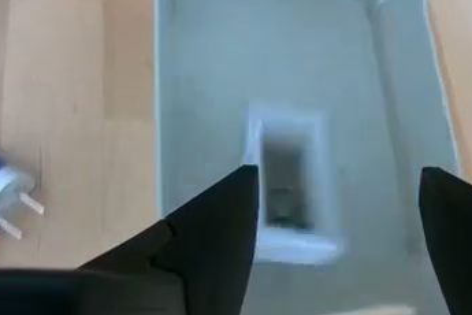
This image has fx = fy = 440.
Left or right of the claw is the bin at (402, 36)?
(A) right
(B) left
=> (A)
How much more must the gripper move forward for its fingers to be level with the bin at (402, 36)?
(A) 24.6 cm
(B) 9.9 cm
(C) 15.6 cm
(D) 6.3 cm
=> (C)
